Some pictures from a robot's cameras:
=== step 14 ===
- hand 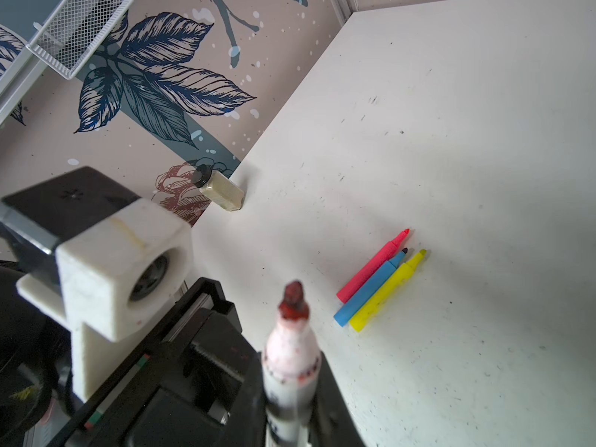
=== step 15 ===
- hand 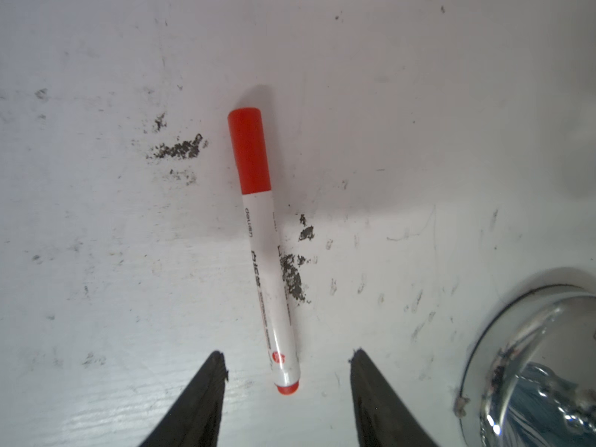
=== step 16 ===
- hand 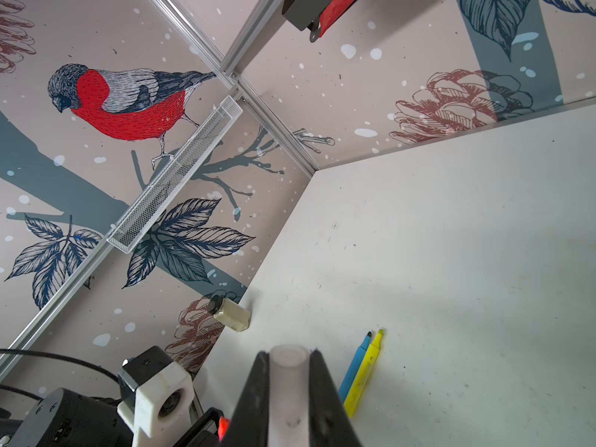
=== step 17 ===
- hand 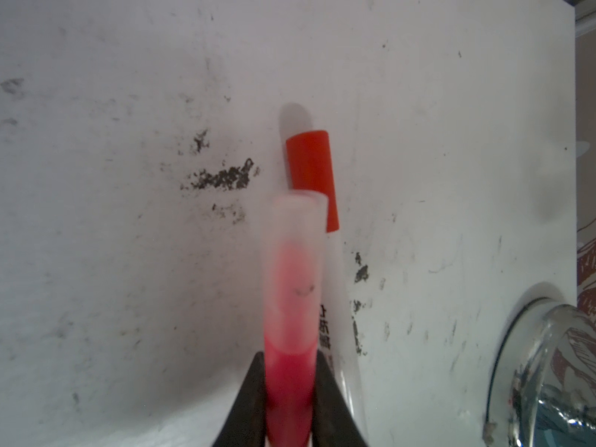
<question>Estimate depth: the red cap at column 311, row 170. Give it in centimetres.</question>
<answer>approximately 10.1 cm</answer>
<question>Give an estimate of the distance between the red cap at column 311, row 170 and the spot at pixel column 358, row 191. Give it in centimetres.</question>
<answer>approximately 3.7 cm</answer>
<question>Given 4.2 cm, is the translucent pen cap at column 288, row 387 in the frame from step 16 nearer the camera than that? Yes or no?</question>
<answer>no</answer>
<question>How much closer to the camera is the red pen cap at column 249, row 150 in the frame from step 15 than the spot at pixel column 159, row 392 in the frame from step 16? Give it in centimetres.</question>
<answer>4.7 cm</answer>
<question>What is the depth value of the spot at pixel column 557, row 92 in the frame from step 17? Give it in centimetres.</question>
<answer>approximately 22.5 cm</answer>
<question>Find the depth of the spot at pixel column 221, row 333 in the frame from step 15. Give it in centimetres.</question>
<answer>approximately 14.3 cm</answer>
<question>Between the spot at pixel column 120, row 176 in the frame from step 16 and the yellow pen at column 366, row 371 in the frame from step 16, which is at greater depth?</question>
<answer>the spot at pixel column 120, row 176 in the frame from step 16</answer>
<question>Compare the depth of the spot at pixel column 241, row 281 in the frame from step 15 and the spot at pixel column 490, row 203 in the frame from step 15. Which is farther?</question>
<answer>the spot at pixel column 490, row 203 in the frame from step 15</answer>
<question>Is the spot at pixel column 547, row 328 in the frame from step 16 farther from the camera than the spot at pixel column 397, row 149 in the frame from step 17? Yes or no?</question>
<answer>yes</answer>
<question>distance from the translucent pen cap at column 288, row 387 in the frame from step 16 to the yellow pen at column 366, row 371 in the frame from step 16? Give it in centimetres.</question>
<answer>approximately 31.8 cm</answer>
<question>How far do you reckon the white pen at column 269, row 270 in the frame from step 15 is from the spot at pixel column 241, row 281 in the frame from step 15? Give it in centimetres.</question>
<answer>approximately 2.0 cm</answer>
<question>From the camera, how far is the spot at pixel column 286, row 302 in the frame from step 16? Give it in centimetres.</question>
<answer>approximately 58.4 cm</answer>
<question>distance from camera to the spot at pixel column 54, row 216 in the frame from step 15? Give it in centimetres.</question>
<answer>approximately 11.8 cm</answer>
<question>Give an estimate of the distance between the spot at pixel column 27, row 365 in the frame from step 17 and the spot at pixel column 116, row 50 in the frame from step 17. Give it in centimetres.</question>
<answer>approximately 9.6 cm</answer>
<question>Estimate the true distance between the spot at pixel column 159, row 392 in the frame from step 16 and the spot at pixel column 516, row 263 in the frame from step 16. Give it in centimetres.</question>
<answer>approximately 40.1 cm</answer>
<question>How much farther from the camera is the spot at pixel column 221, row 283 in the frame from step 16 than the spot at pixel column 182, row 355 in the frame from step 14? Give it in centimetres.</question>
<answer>65.1 cm</answer>
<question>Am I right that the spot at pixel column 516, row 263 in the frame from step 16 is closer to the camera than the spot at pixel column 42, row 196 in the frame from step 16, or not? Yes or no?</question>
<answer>yes</answer>
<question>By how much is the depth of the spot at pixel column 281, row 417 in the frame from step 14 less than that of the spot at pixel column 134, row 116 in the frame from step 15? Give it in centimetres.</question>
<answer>5.1 cm</answer>
